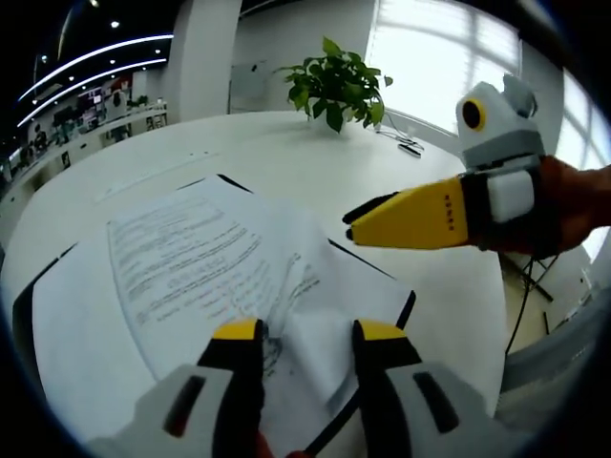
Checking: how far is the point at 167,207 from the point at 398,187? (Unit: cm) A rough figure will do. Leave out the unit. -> 39
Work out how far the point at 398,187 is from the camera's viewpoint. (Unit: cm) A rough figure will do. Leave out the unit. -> 37
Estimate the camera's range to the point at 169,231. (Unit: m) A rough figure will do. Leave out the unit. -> 0.17
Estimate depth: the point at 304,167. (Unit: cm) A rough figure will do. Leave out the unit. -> 37
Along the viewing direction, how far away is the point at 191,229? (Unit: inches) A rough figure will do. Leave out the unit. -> 7
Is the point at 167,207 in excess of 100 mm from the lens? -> yes
